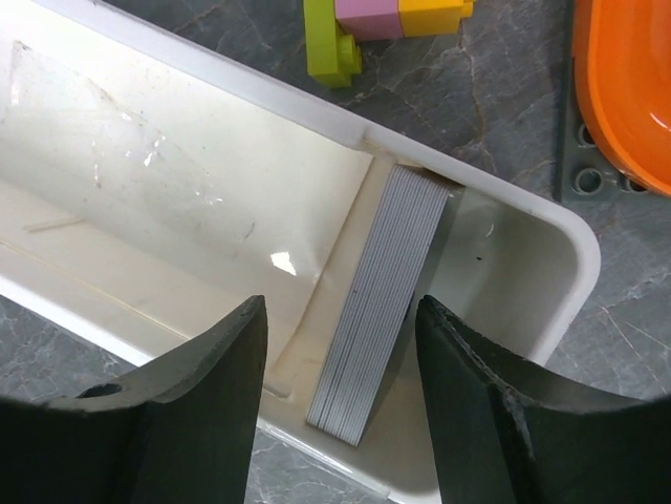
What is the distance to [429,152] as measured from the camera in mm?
114

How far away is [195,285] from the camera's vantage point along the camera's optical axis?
0.19m

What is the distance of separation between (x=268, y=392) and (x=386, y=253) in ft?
0.20

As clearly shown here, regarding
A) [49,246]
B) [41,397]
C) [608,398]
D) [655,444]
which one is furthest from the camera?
[41,397]

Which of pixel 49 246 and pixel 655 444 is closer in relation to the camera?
pixel 655 444

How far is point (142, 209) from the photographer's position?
19.7cm

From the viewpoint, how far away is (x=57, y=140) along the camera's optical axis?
7.84 inches

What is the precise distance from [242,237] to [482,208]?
0.319ft

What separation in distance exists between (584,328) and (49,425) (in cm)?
18.1

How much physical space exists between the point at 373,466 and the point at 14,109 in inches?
8.19

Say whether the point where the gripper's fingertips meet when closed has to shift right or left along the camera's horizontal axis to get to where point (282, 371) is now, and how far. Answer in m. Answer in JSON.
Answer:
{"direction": "left", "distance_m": 0.021}

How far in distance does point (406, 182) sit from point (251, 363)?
0.06m

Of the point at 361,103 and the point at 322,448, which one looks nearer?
the point at 322,448

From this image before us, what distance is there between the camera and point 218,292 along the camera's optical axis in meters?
0.19

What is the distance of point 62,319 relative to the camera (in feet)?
0.48

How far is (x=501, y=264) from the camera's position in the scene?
163 millimetres

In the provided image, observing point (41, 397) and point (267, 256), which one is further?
point (41, 397)

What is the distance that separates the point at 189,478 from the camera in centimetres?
7.5

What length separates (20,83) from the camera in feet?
0.64

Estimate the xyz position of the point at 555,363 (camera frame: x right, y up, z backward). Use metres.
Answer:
(0.089, -0.045, -0.180)

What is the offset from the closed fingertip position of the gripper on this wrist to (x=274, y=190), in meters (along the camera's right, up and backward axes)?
(-0.027, 0.042, -0.035)

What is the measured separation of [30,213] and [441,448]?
18.4cm

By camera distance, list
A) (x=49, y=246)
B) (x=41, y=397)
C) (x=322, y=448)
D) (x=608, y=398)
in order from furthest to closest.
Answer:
(x=41, y=397) → (x=49, y=246) → (x=322, y=448) → (x=608, y=398)

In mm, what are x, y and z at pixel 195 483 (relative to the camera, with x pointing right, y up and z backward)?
(-24, -40, -78)

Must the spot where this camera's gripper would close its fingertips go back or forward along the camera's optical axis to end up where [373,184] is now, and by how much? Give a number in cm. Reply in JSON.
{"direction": "forward", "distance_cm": 2.5}

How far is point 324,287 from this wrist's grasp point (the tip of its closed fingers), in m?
0.04

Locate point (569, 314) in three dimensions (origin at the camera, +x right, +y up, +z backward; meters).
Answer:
(0.057, -0.015, -0.109)
